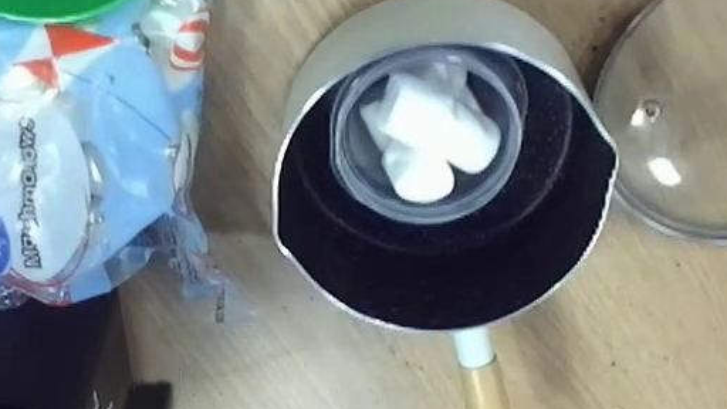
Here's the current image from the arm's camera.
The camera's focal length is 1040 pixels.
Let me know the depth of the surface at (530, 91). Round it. 53 cm
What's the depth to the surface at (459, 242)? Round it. 59 cm
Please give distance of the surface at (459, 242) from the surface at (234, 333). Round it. 16 cm
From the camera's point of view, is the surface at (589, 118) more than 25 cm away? yes
